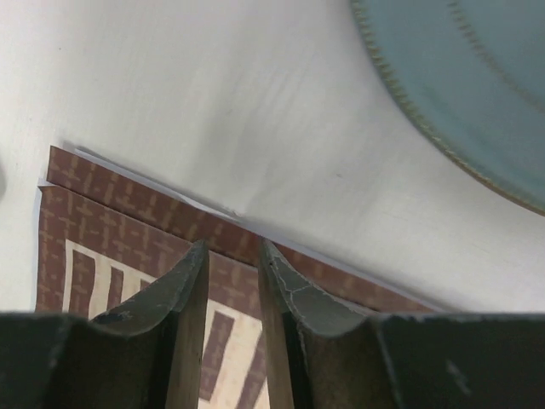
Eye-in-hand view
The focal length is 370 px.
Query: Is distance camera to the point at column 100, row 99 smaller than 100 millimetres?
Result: No
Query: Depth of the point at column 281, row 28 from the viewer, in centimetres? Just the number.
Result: 14.6
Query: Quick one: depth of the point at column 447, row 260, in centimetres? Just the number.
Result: 15.2
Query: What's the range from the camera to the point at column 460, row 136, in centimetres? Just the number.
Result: 12.6
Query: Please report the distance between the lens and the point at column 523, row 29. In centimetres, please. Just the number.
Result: 12.5
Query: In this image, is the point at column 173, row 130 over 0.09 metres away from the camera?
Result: Yes
